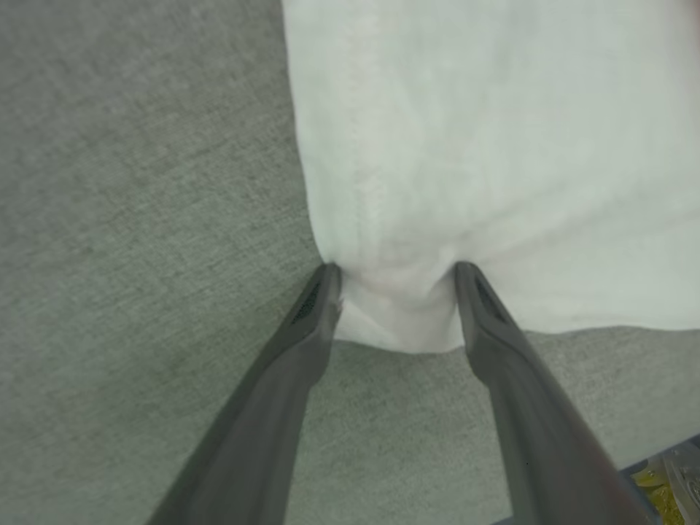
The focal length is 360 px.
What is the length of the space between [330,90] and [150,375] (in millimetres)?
88

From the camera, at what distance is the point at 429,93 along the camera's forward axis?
75mm

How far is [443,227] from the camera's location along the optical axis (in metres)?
0.089

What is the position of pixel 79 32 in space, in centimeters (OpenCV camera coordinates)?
(-5.2, -4.4, 6.9)

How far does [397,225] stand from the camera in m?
0.087

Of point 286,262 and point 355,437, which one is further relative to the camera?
point 355,437

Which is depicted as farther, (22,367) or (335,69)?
(22,367)

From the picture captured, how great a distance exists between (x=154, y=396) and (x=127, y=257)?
0.042 meters

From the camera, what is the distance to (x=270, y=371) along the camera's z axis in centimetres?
7.1

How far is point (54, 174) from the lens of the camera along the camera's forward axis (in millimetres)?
80

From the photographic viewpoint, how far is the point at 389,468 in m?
0.124

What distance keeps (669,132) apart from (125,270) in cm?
14.2

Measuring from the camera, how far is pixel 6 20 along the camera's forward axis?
0.226ft

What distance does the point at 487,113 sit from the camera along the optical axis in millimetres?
78

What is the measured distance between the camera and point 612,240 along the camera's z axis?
9.6cm

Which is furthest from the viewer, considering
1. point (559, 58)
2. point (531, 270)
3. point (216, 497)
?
point (531, 270)

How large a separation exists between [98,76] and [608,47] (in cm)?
11.2

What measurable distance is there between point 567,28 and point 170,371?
13.1 centimetres

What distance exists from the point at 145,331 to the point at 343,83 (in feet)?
0.257

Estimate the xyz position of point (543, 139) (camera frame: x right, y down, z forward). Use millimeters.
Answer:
(47, -30, 82)

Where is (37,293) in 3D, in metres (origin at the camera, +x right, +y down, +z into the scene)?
(-0.077, 0.008, 0.092)

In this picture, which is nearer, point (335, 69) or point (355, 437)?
point (335, 69)

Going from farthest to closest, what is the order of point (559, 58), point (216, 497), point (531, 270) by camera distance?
point (531, 270), point (559, 58), point (216, 497)
